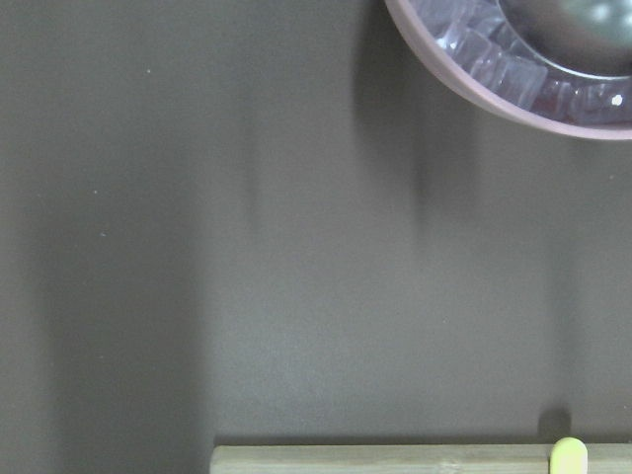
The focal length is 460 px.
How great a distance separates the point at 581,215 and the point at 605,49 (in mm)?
122

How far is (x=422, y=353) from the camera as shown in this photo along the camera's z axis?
276mm

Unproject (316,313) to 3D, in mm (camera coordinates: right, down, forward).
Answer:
(0, 46, 271)

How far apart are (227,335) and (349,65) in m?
0.17

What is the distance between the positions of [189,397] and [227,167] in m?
0.14

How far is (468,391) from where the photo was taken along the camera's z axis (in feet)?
0.92

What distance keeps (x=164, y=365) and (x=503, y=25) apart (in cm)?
25.1

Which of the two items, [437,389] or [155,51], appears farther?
[437,389]

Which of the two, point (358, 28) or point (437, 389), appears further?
point (437, 389)

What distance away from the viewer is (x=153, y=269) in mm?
265

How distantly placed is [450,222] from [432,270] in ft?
0.10

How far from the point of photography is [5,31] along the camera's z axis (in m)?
0.25

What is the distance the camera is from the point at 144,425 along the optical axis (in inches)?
10.89

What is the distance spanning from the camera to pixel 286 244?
26.6cm

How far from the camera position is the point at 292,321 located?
0.890 feet

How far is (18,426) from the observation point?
0.899ft

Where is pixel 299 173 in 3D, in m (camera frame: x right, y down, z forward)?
(-0.010, -0.036, 0.261)

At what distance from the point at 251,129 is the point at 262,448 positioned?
0.626ft

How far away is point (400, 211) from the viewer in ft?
0.87

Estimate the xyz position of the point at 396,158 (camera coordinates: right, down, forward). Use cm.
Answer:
(4.5, -4.4, 26.1)

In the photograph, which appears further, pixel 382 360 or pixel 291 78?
pixel 382 360
